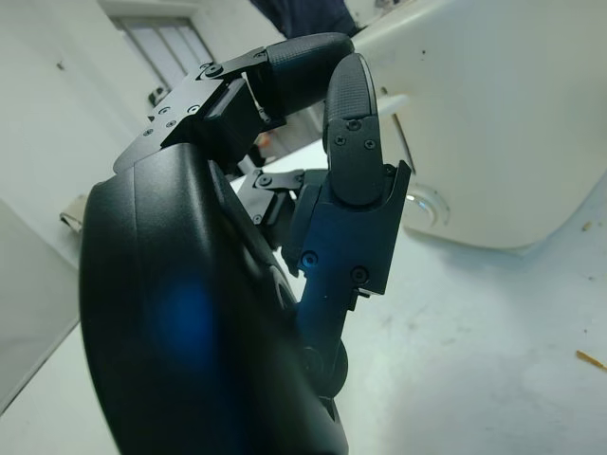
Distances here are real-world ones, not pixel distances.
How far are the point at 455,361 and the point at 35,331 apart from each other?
159.0 centimetres

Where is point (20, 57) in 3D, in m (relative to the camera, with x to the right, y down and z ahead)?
(-1.441, -0.851, 1.414)

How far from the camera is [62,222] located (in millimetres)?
1355

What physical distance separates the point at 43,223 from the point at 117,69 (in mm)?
1246

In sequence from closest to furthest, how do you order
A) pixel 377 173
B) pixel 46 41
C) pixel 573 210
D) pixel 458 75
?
pixel 377 173
pixel 458 75
pixel 573 210
pixel 46 41

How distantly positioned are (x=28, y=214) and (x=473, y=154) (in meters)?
1.71

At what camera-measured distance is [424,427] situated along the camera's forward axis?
139mm

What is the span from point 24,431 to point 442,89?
0.58 m

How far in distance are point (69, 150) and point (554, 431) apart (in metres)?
1.98

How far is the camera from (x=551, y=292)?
6.20 inches

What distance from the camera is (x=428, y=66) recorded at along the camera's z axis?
0.14 metres

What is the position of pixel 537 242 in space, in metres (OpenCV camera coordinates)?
(0.159, 0.014, 0.184)

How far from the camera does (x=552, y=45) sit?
0.428ft

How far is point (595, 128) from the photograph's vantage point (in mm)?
166

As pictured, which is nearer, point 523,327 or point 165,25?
point 523,327

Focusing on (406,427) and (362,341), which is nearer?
(406,427)

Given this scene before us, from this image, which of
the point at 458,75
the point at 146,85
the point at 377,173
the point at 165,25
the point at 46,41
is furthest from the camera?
the point at 165,25

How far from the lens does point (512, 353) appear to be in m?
0.14

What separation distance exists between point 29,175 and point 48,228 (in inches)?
10.63

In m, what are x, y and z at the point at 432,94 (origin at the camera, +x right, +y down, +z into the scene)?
(0.070, -0.065, 0.144)

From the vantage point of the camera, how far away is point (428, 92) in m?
0.14

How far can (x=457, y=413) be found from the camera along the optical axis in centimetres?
13.7

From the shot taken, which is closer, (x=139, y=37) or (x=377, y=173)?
(x=377, y=173)
